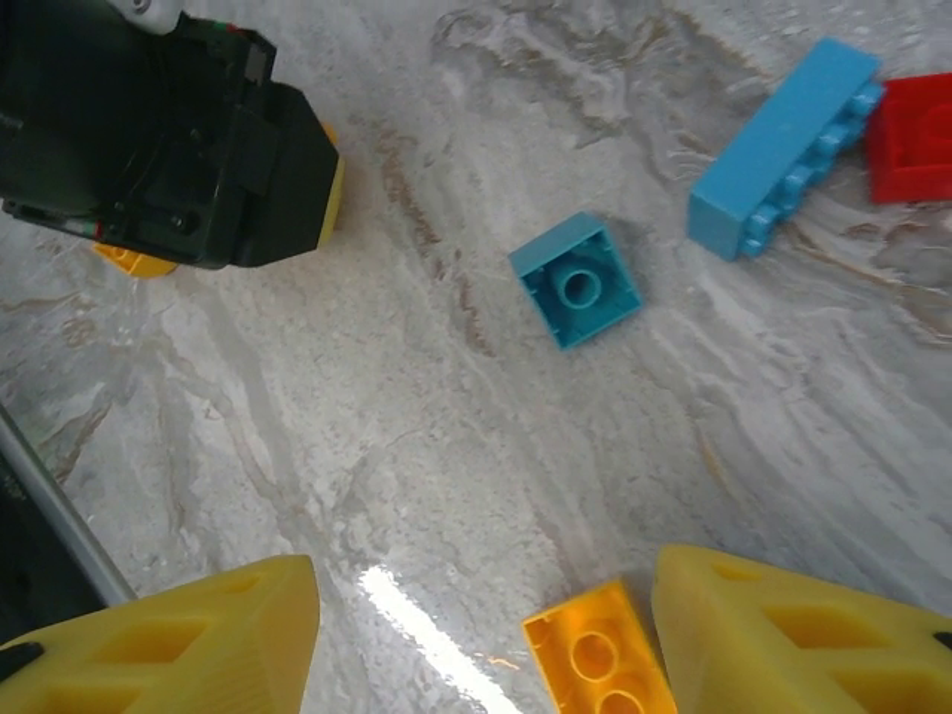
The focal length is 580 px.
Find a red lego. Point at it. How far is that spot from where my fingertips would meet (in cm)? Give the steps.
Where the fingertips would meet: pixel (484, 577), depth ≈ 9.3 cm
Red lego: pixel (911, 137), depth ≈ 17.1 cm
Ahead = object depth − fingertip depth = 17.1 − 9.3 = 7.8 cm
Right of the fingertips ≈ 12.8 cm
Down from the fingertips ≈ -10.1 cm
Straight-line distance = √(ahead² + right² + down²) = √(7.8² + 12.8² + (-10.1)²) = 18.1 cm
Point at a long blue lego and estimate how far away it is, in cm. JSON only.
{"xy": [781, 142], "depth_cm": 17.1}
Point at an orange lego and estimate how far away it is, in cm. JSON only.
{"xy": [603, 655], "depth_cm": 16.3}
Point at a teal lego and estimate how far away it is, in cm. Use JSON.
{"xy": [580, 278], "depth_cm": 19.6}
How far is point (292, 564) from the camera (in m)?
0.085
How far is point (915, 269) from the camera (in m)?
0.180
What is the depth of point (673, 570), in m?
0.085
